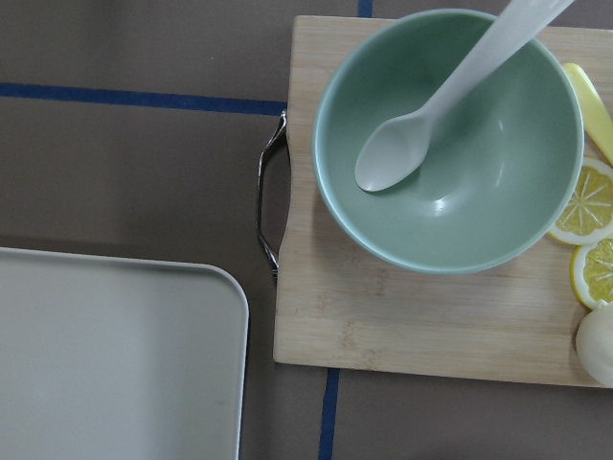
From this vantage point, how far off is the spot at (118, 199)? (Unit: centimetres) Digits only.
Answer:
32.8
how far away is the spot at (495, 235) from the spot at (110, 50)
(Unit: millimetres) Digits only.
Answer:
290
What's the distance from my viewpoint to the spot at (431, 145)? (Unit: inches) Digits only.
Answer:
11.0
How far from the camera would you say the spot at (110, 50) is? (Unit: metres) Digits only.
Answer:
0.320
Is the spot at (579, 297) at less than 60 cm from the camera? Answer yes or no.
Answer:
Yes
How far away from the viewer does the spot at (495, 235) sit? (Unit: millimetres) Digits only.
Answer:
243
